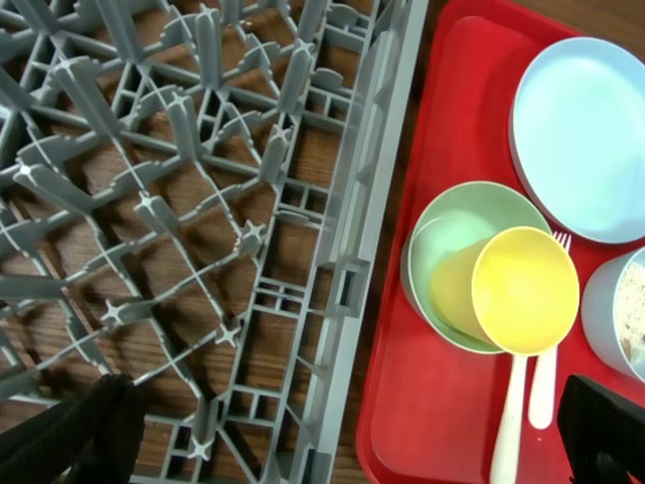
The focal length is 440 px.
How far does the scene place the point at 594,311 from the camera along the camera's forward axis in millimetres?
343

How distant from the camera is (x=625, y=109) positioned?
392 millimetres

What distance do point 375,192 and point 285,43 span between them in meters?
0.167

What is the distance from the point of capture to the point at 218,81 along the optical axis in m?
0.293

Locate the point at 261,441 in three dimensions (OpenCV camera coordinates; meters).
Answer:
(-0.040, 0.132, 0.289)

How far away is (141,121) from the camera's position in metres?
0.299

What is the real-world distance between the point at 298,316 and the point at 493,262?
0.474 feet

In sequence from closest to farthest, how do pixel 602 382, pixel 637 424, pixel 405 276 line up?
1. pixel 637 424
2. pixel 405 276
3. pixel 602 382

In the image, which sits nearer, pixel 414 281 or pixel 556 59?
pixel 414 281

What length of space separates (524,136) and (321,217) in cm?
19.9

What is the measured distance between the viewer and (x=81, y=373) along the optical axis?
0.908 feet

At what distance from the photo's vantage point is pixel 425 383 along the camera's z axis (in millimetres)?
325

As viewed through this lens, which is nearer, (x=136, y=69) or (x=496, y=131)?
(x=136, y=69)

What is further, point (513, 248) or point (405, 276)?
point (405, 276)

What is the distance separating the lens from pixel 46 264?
0.914 feet

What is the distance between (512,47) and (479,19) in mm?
39

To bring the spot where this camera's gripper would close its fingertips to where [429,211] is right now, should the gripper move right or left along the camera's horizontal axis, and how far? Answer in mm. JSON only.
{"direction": "right", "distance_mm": 69}

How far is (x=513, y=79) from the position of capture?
1.224ft

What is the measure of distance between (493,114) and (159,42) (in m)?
0.265

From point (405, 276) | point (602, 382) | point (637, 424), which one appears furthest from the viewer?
point (602, 382)

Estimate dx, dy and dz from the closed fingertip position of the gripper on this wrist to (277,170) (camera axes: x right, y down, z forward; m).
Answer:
(-0.033, -0.079, 0.180)

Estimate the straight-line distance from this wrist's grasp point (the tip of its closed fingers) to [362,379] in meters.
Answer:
0.230

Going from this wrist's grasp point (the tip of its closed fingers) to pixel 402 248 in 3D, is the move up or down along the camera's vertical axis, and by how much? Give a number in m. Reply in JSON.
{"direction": "up", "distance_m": 0.029}

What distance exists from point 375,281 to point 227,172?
0.131 m

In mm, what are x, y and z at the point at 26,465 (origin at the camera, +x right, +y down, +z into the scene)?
(-43, 33, 66)

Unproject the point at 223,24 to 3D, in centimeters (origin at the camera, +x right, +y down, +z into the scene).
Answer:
(-6.9, -15.4, 31.2)

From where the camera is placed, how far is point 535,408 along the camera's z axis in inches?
13.11
